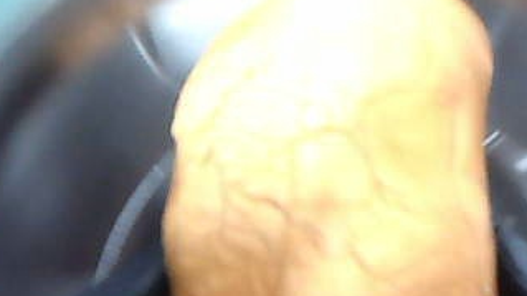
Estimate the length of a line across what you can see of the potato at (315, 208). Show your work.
Actual size ≈ 4.3 cm
Edges: (167, 208), (489, 208)
Apparent size = 489 - 167 = 322 px
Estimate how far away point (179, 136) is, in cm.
10.2
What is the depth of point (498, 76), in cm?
13.4
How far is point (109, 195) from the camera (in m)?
0.144
